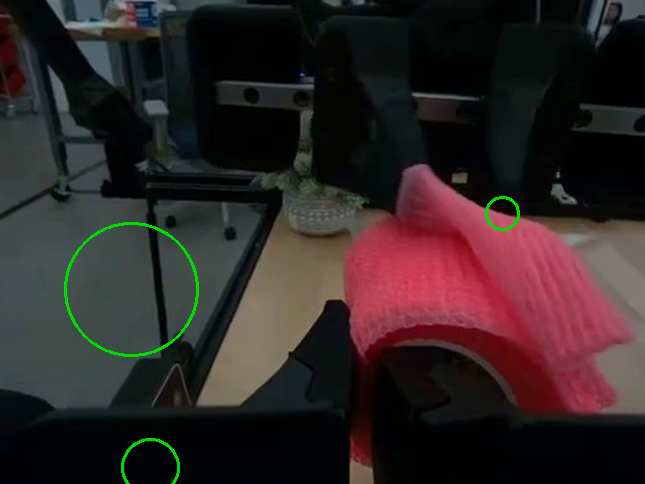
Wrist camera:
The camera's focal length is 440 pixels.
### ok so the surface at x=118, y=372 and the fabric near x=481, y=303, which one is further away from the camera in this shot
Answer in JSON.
{"answer": "surface at x=118, y=372"}

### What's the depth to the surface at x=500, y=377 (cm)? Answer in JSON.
{"answer_cm": 7.8}

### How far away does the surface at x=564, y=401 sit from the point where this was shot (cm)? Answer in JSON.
{"answer_cm": 7.7}

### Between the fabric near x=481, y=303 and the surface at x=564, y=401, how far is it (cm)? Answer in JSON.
{"answer_cm": 2.2}

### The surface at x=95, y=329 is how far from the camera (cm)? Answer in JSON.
{"answer_cm": 155.5}

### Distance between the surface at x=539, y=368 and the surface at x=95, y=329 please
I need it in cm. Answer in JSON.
{"answer_cm": 173.9}

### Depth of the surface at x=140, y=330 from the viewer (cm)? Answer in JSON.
{"answer_cm": 155.1}

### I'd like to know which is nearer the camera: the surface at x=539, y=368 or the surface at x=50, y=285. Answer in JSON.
{"answer": "surface at x=539, y=368"}

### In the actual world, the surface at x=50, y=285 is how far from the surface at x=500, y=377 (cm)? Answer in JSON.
{"answer_cm": 208.9}

